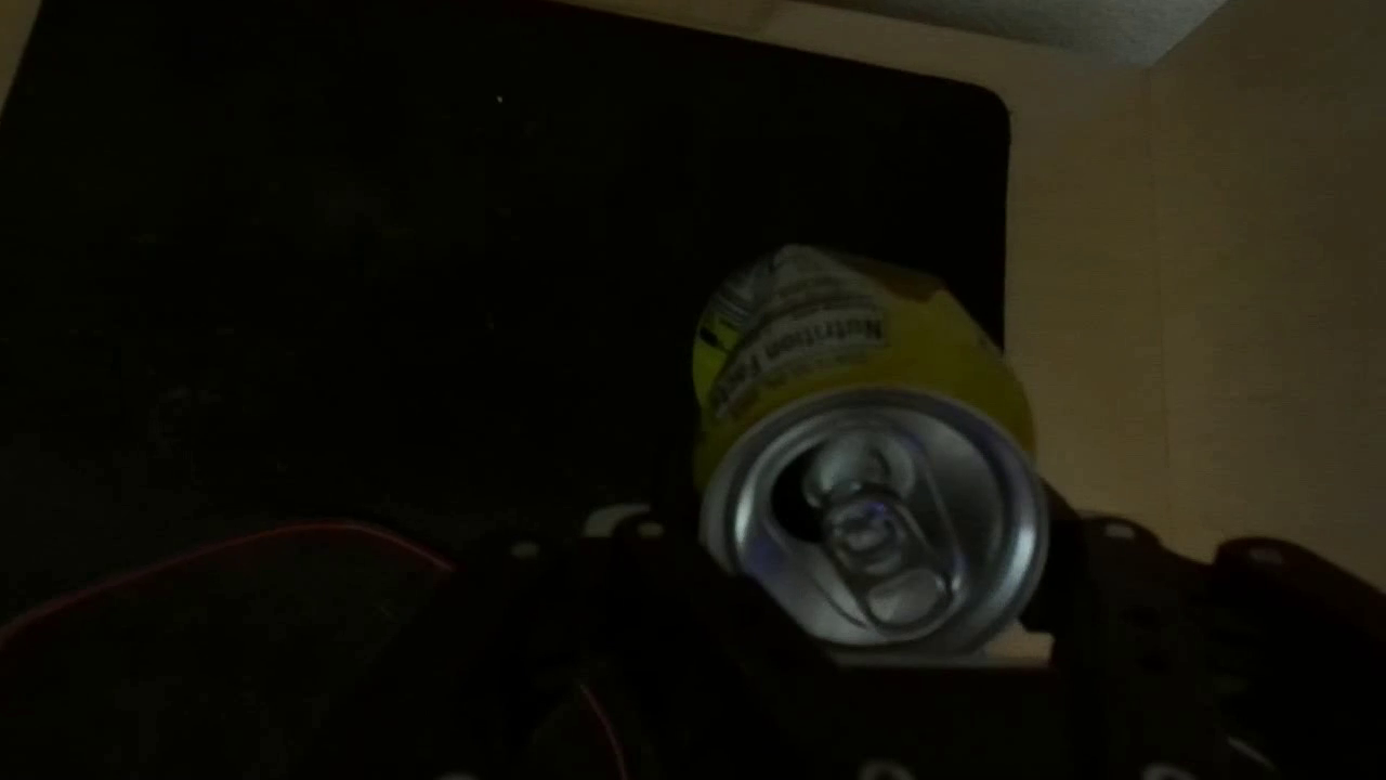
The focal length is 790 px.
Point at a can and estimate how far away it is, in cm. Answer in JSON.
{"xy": [863, 472], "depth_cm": 13.8}
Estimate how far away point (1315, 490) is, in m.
0.27
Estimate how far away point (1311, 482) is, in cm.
27.6
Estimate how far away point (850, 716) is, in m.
0.08
